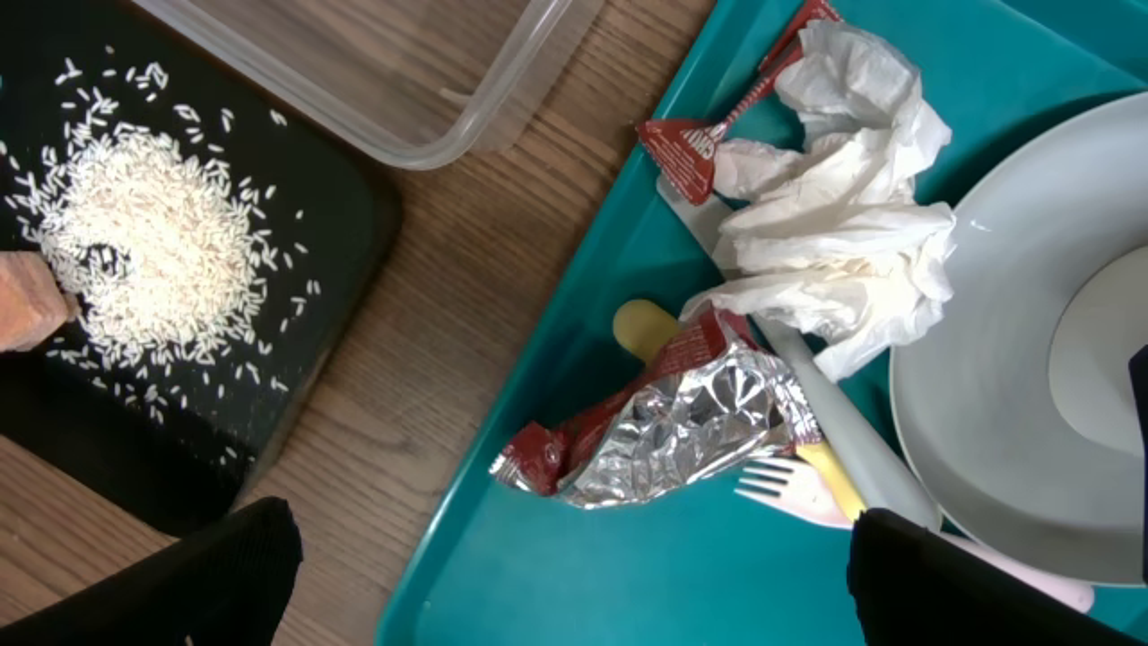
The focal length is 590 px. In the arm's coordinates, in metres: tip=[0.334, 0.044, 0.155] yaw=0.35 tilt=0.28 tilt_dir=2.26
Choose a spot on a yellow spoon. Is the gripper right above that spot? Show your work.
Yellow spoon: at (641, 327)
Spot straight below the gripper: (610, 335)
Error right in the image: about 0.012 m
Error up in the image: about 0.004 m
Image right, in the arm's axes = (cos(yaw), sin(yaw)) = (cos(0.35), sin(0.35)) = (0.939, 0.343)
Image up, in the arm's axes = (-sin(yaw), cos(yaw)) = (-0.343, 0.939)
Move = error right * image right + error up * image up = 0.012 * (0.939, 0.343) + 0.004 * (-0.343, 0.939) = (0.010, 0.008) m
Goal = tip + move = (0.334, 0.044) + (0.010, 0.008) = (0.344, 0.052) m
Distance to move = sqrt(0.010^2 + 0.008^2) = 0.013 m
Lined up (within 0.02 m)? 0.013 < 0.02, so yes
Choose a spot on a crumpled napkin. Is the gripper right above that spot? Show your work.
Crumpled napkin: at (843, 198)
Spot straight below the gripper: (610, 335)
Error right in the image: about 0.076 m
Error up in the image: about 0.056 m
Image right, in the arm's axes = (cos(yaw), sin(yaw)) = (cos(0.35), sin(0.35)) = (0.939, 0.343)
Image up, in the arm's axes = (-sin(yaw), cos(yaw)) = (-0.343, 0.939)
Move = error right * image right + error up * image up = 0.076 * (0.939, 0.343) + 0.056 * (-0.343, 0.939) = (0.052, 0.079) m
Goal = tip + move = (0.334, 0.044) + (0.052, 0.079) = (0.386, 0.123) m
Distance to move = sqrt(0.052^2 + 0.079^2) = 0.095 m
Lined up (within 0.02 m)? 0.095 >= 0.02, so no
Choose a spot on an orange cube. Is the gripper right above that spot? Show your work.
Orange cube: at (27, 295)
Spot straight below the gripper: (610, 335)
Error right in the image: about -0.258 m
Error up in the image: about 0.013 m
Image right, in the arm's axes = (cos(yaw), sin(yaw)) = (cos(0.35), sin(0.35)) = (0.939, 0.343)
Image up, in the arm's axes = (-sin(yaw), cos(yaw)) = (-0.343, 0.939)
Move = error right * image right + error up * image up = -0.258 * (0.939, 0.343) + 0.013 * (-0.343, 0.939) = (-0.247, -0.076) m
Goal = tip + move = (0.334, 0.044) + (-0.247, -0.076) = (0.087, -0.032) m
Distance to move = sqrt((-0.247)^2 + (-0.076)^2) = 0.258 m
Lined up (within 0.02 m)? 0.258 >= 0.02, so no
